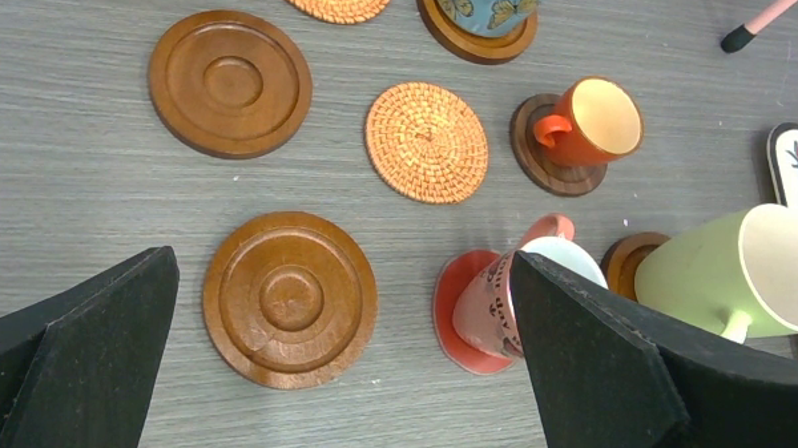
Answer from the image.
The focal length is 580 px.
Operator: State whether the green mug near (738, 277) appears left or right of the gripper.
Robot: right
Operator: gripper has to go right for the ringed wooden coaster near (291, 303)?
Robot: no
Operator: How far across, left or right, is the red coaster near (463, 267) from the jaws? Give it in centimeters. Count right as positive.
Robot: 8.1
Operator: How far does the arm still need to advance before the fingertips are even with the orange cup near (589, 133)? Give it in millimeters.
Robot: 207
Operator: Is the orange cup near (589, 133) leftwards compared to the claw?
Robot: no
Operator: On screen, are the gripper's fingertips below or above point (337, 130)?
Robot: below
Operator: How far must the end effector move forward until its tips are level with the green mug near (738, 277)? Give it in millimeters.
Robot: 98
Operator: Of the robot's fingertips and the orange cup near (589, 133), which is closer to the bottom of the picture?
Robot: the robot's fingertips
